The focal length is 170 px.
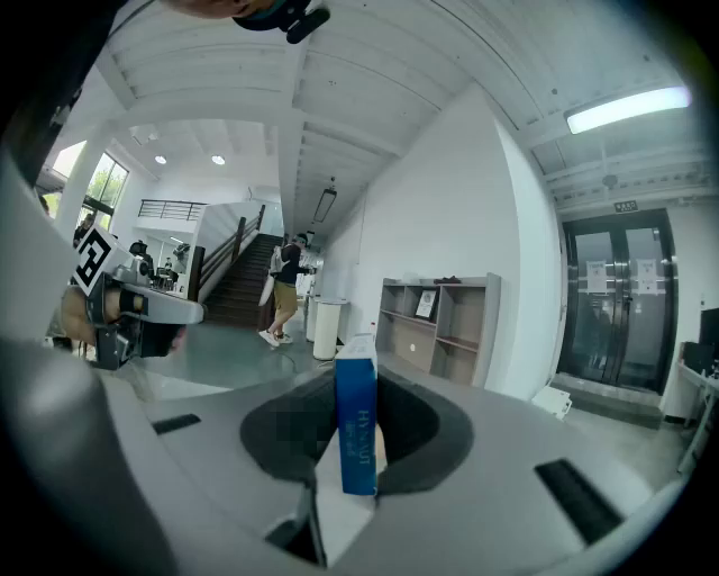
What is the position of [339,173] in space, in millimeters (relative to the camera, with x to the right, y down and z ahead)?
(-261, -1629, 2173)

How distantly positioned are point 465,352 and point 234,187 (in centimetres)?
745.6

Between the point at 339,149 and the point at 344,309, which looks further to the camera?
the point at 344,309

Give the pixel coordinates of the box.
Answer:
(355, 423)

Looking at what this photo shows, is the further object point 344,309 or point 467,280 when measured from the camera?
point 344,309

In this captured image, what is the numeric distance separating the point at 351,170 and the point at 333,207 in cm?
112.7

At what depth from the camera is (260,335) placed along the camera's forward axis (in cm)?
229.6

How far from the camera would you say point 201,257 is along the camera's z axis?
225.9cm

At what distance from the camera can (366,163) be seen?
6.349ft

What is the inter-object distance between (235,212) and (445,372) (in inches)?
195.33

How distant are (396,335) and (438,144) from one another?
5.259ft

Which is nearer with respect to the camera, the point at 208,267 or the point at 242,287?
the point at 208,267

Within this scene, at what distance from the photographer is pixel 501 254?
649mm

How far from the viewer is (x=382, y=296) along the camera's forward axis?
4.489ft

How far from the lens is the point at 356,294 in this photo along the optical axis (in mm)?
2195

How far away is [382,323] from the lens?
136.3cm

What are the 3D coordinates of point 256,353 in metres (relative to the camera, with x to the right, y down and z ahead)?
(-1.166, 0.776, 1.704)

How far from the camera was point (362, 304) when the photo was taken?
199.4 cm
